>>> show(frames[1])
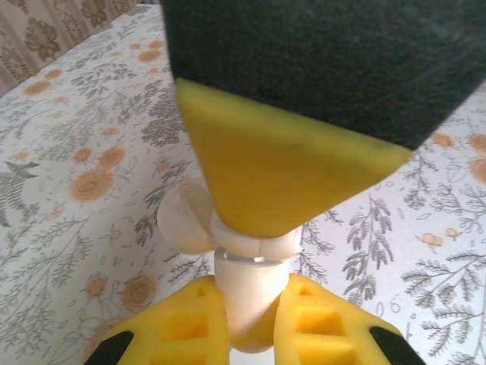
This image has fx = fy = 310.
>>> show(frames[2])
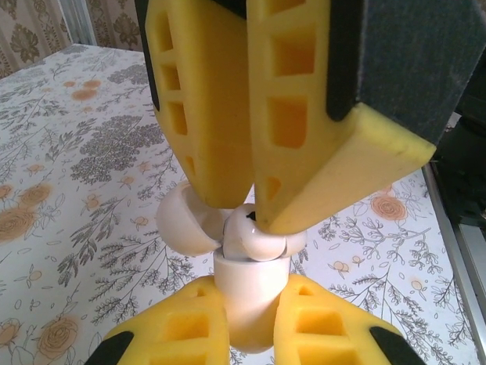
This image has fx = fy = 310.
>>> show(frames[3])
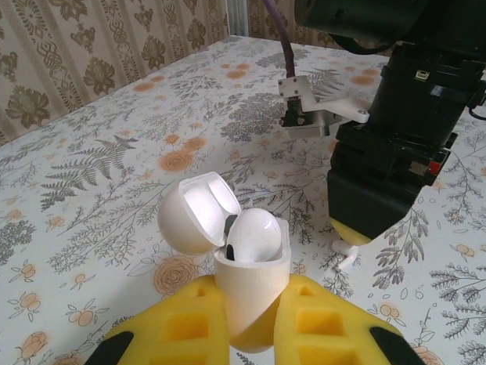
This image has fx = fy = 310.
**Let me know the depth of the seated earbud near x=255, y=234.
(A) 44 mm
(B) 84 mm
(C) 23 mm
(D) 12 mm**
B

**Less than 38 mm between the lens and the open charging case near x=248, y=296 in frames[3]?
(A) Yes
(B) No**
B

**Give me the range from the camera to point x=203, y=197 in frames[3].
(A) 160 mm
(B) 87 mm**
B

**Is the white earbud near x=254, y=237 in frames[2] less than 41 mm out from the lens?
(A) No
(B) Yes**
A

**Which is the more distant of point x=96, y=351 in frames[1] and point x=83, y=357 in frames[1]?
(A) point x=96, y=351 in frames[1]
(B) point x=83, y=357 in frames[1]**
B

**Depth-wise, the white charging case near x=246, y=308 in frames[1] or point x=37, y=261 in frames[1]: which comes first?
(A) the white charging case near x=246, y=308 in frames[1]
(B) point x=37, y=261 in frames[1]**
A

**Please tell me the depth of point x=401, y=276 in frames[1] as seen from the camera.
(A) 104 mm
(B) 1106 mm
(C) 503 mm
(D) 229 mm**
D

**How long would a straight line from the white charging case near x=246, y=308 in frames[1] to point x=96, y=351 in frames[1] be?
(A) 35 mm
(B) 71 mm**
A

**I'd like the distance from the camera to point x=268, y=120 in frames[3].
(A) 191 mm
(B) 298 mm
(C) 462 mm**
C

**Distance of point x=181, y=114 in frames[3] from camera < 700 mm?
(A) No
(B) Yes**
B

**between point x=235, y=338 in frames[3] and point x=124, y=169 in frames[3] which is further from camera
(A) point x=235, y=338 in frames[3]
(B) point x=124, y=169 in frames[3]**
B

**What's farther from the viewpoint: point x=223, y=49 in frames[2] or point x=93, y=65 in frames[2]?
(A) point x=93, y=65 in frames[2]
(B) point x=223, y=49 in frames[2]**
A

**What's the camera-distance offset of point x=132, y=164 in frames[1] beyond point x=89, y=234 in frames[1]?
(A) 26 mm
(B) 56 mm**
B

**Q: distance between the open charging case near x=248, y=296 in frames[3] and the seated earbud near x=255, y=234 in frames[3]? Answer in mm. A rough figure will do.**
16 mm

